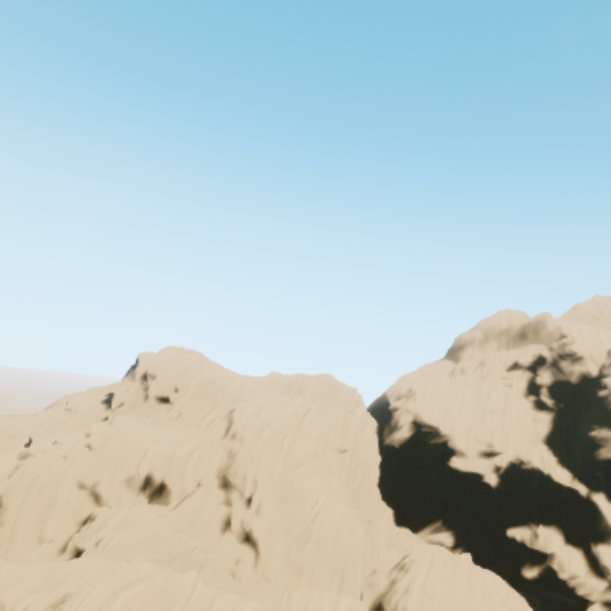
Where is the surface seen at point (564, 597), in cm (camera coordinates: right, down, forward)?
(2503, 2746, 5192)

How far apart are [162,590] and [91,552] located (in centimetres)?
1082

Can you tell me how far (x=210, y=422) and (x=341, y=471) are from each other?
15.1m

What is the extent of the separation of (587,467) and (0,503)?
5135cm

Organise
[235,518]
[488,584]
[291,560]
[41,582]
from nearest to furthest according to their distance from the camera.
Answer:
[41,582], [291,560], [235,518], [488,584]

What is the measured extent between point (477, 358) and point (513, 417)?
35.3 ft

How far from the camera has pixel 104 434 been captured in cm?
4950

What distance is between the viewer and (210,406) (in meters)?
57.4

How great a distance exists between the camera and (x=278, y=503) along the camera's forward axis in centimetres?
4670

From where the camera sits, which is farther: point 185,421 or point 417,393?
point 417,393

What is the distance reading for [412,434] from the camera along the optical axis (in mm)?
61420

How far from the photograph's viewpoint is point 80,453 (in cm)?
4763

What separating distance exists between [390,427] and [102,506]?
3126cm

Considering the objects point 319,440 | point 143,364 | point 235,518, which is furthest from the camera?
point 143,364

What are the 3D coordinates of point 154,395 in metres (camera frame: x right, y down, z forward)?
(-15.94, 9.34, 60.17)

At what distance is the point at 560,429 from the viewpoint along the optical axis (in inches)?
2251

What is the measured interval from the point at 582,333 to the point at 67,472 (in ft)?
187

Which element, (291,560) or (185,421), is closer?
(291,560)

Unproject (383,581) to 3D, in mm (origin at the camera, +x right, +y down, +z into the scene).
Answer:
(7073, 23140, 47838)

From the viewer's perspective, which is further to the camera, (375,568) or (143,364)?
(143,364)

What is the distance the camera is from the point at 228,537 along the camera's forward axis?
45726mm

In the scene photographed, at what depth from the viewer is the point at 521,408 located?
198 feet

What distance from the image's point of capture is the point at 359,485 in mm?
58503
